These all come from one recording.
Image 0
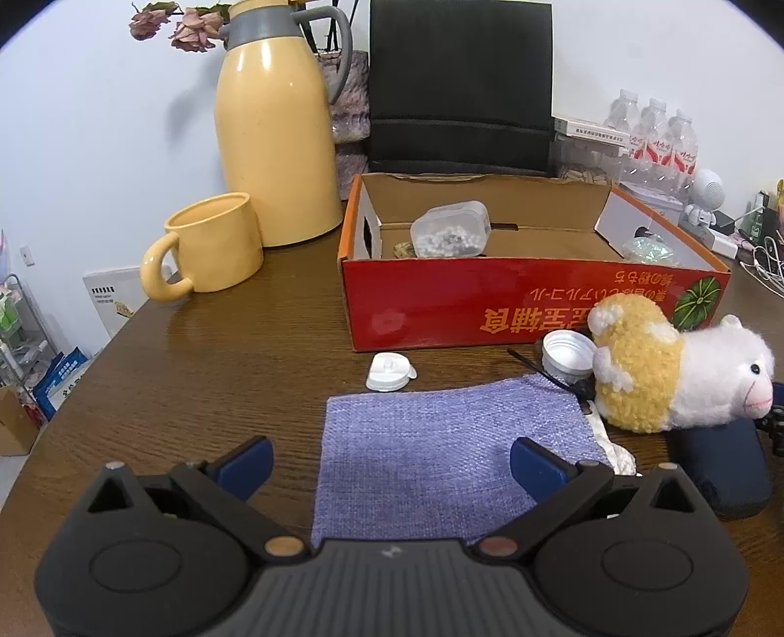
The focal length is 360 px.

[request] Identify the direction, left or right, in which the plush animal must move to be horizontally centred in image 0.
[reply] Left.
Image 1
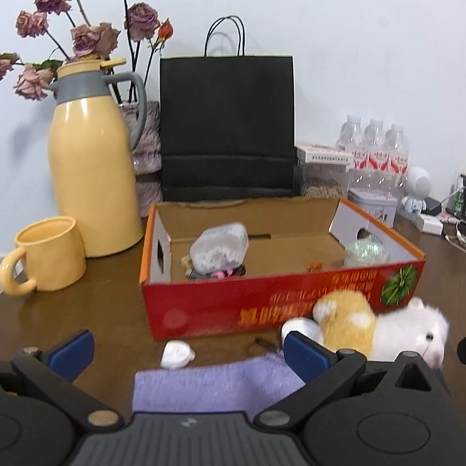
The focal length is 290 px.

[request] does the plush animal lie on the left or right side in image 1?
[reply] Right.
